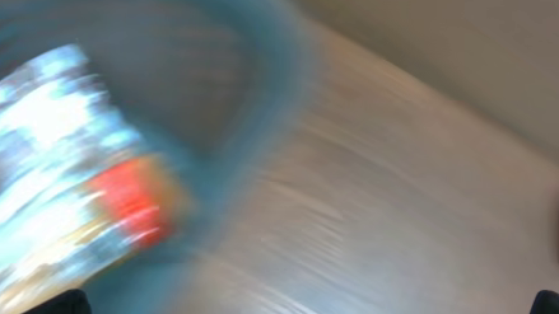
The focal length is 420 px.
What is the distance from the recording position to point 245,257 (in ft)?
1.58

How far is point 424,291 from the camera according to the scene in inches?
19.65

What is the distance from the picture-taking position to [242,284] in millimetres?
469

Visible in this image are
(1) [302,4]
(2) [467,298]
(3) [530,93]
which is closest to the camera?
(2) [467,298]

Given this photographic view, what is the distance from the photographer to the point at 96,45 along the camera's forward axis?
1.831 feet

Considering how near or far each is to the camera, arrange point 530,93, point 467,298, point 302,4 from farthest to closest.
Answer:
point 302,4, point 530,93, point 467,298

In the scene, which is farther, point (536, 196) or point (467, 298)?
point (536, 196)

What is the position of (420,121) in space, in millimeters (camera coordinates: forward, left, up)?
(601, -209, 53)

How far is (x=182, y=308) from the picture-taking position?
0.45 metres

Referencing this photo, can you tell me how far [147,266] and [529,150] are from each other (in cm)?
56.7

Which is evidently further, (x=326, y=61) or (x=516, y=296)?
(x=326, y=61)

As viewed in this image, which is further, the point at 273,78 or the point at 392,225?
the point at 273,78

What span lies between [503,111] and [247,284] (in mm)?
456

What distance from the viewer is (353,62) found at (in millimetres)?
622

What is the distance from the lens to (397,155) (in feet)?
1.87

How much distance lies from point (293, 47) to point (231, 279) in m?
0.34

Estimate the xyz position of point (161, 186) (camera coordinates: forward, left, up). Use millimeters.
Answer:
(464, 130, -33)

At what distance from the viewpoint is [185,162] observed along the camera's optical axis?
1.688 feet

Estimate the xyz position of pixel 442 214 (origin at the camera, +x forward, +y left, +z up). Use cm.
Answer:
(54.6, -22.1, -7.8)

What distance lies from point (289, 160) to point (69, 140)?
9.91 inches

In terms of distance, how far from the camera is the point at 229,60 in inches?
23.04

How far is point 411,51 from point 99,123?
451 mm

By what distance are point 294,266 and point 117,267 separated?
0.19 metres
